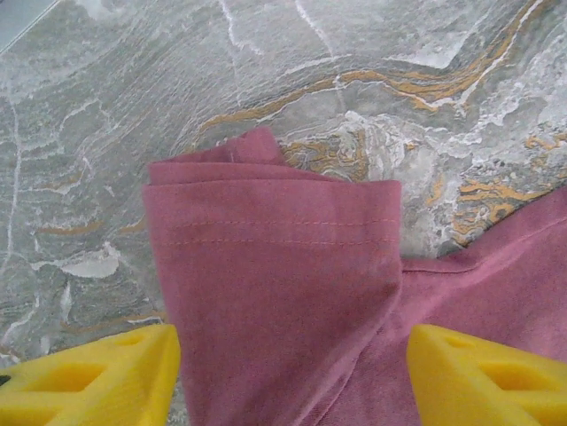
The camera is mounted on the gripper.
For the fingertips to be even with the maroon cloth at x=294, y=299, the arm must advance 30 millimeters.
